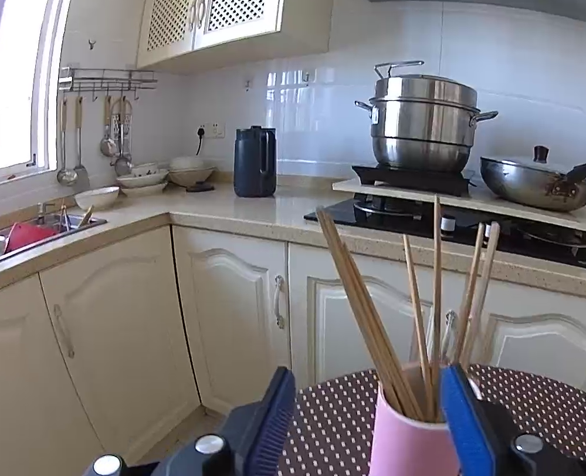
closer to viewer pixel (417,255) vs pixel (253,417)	pixel (253,417)
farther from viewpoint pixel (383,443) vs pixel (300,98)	pixel (300,98)
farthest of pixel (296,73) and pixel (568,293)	pixel (296,73)
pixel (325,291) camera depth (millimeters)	817
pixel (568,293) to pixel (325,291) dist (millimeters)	525
